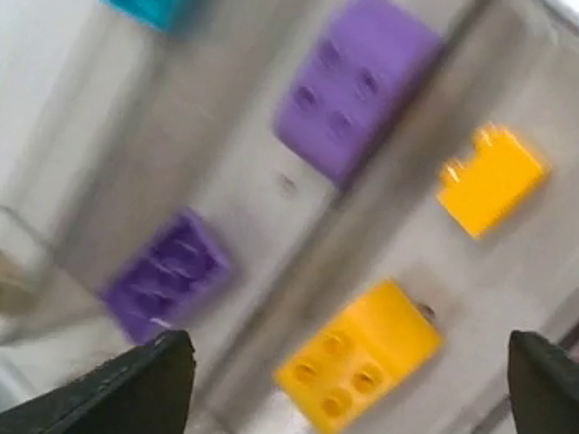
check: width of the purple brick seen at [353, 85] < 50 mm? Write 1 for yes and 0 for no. 1
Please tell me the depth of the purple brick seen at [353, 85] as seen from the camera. 21.2 cm
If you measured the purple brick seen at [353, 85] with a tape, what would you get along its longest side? 5.9 cm
